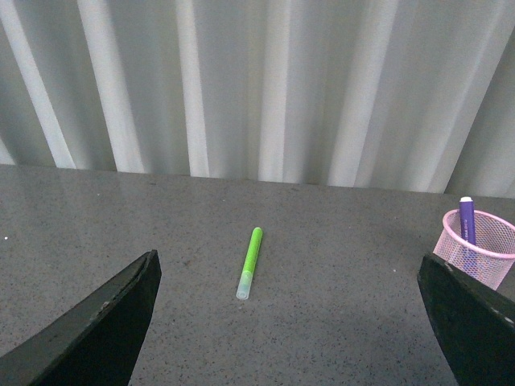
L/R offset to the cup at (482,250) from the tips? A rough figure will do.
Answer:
25 cm right or so.
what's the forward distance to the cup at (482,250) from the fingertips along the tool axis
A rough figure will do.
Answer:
About 20 cm.
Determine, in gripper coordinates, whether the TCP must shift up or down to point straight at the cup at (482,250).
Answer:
It's down in the gripper's frame.
